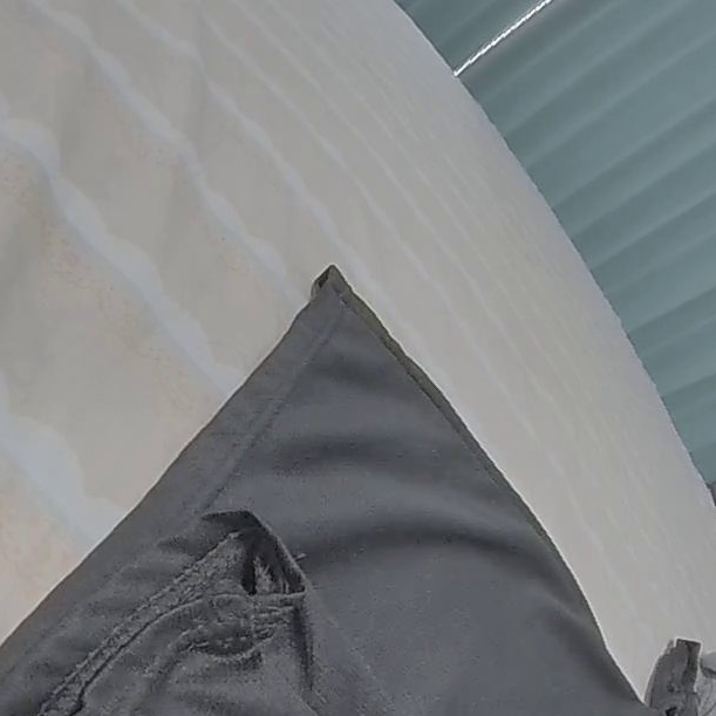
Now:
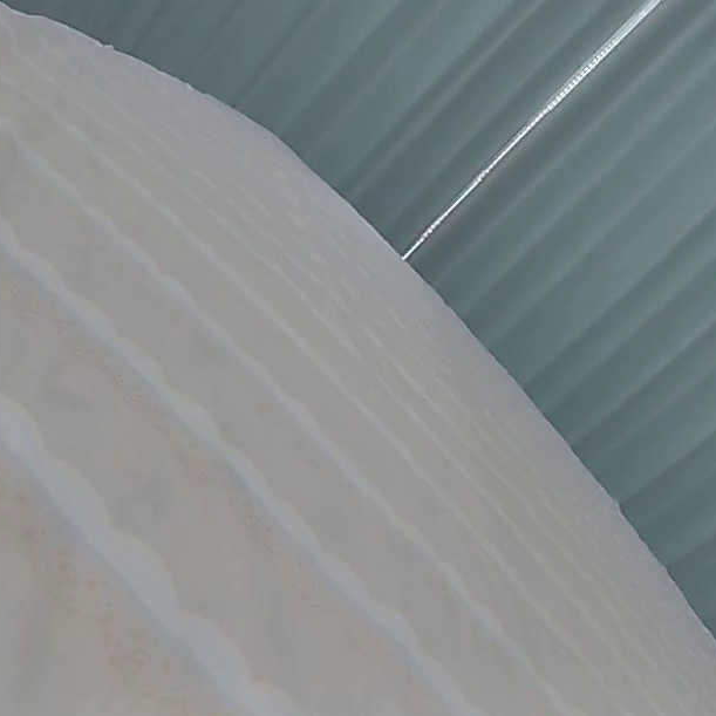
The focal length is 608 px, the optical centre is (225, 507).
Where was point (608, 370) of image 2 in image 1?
[634, 206]
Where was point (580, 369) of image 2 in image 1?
[607, 202]
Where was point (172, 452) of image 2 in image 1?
[327, 169]
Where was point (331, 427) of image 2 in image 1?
[404, 181]
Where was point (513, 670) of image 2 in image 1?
[510, 352]
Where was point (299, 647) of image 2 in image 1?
[393, 278]
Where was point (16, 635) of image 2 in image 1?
[282, 223]
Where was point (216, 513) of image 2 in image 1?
[351, 204]
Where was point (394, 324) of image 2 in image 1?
[446, 127]
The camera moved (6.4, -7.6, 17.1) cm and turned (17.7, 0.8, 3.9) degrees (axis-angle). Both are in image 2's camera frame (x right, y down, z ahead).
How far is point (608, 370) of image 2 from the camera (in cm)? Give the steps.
In image 1: (634, 206)
Lens distortion: too large to triangulate
Depth ≈ 118.4 cm
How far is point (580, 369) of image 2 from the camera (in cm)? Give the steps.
In image 1: (607, 202)
Lens distortion: too large to triangulate
Depth ≈ 120.9 cm
